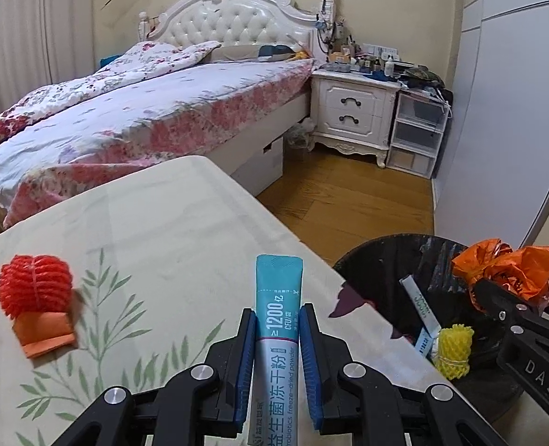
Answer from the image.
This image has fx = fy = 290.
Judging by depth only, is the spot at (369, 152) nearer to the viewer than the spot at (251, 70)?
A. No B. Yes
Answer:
A.
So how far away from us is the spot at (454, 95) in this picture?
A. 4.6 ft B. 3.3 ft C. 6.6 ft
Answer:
A.
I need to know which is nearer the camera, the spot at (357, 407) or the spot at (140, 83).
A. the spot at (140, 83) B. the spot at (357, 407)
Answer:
B.
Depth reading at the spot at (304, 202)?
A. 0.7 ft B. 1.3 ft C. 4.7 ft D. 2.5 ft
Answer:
C.
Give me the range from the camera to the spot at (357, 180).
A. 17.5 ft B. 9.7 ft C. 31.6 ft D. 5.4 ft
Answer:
D.
